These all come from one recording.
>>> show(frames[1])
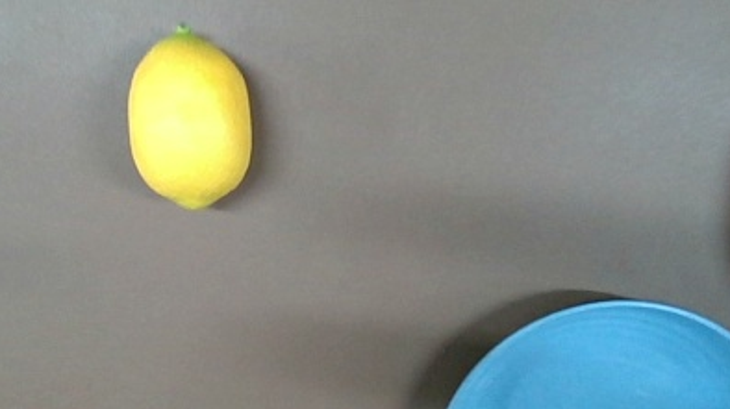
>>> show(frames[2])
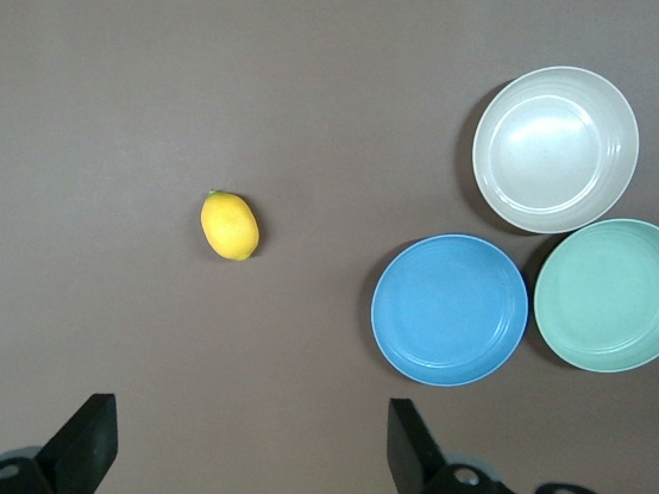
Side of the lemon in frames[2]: left.
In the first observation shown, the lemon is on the left.
